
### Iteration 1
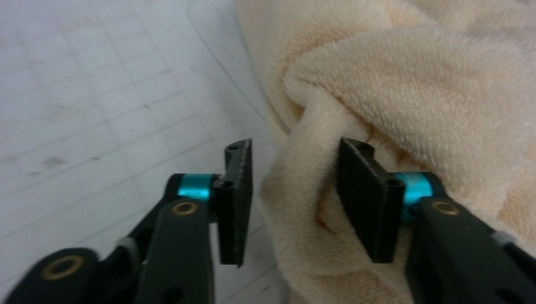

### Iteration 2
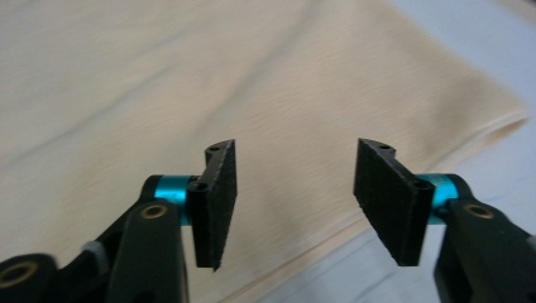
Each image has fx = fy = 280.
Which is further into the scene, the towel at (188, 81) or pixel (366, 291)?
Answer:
towel at (188, 81)
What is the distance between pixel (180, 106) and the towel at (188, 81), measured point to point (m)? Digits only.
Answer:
0.025
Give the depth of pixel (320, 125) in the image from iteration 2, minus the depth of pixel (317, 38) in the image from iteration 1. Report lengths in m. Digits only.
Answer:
0.081
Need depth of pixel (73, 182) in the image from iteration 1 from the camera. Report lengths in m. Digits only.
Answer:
0.136
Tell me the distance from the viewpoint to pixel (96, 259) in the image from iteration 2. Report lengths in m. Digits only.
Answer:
0.062
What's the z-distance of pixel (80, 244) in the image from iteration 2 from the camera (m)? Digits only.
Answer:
0.151
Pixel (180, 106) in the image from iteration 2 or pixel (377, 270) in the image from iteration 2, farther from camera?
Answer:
pixel (180, 106) in the image from iteration 2
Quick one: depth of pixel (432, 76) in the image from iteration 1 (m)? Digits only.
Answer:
0.088
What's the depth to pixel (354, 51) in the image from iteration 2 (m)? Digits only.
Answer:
0.235
